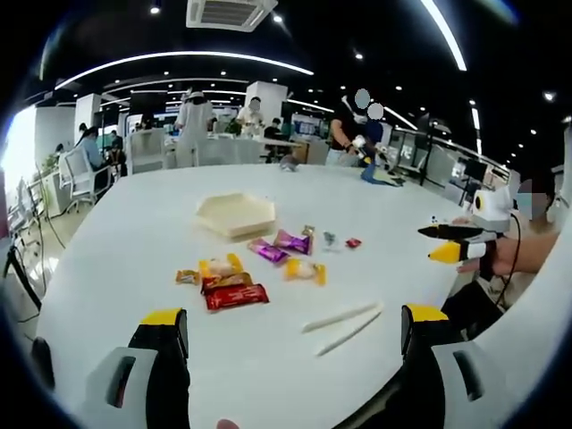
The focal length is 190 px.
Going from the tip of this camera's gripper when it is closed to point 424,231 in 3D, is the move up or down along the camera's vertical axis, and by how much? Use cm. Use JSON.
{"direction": "up", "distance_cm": 2.9}

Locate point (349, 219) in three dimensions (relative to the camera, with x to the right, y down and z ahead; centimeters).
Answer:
(18.9, -0.6, 58.1)

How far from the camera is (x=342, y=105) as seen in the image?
1379mm

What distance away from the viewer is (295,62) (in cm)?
324.4

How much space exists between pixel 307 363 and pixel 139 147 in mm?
2274

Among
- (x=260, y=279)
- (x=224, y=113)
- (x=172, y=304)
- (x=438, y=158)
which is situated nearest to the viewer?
(x=172, y=304)

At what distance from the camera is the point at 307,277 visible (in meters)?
0.33

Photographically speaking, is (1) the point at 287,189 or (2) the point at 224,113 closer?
(1) the point at 287,189

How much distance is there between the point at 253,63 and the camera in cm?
352.6

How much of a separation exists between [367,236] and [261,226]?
0.959 feet

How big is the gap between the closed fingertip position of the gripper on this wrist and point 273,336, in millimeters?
139

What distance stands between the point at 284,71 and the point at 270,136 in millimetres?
2065

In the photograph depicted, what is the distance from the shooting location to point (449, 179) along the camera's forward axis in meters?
3.91

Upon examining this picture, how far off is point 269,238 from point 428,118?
210.8 cm

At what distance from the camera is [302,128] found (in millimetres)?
5502

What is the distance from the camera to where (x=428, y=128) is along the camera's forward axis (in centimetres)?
144.7

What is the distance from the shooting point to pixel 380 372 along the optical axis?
0.17 m

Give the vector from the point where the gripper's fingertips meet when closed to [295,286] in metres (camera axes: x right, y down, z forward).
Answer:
(0.011, 0.060, 0.183)

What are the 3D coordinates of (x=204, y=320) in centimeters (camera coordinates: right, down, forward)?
(-12.0, 13.8, 21.7)

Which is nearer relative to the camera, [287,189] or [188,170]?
[287,189]

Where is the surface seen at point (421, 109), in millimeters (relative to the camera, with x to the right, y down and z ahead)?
(3715, -3172, 3690)

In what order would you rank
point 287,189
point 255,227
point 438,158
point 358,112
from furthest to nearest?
point 438,158
point 358,112
point 287,189
point 255,227

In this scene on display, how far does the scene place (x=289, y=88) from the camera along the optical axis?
16.921 ft

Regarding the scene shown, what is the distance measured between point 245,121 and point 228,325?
3.97 metres

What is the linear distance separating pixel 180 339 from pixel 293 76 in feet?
19.20

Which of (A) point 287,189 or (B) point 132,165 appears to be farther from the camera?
(B) point 132,165

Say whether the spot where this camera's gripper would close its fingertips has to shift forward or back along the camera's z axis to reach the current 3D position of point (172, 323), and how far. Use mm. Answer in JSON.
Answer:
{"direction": "back", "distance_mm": 48}
